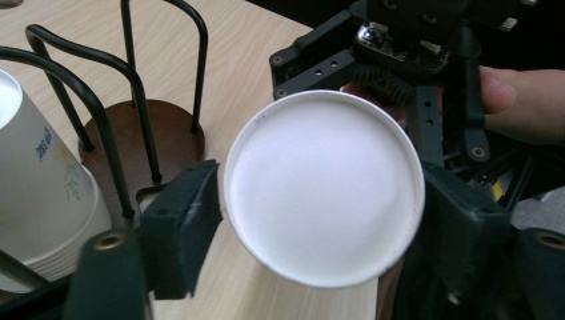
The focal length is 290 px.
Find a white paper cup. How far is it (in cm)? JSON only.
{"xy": [324, 176], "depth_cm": 8.0}
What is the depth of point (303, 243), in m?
0.078
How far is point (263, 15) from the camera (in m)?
0.493
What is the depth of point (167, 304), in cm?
20.3
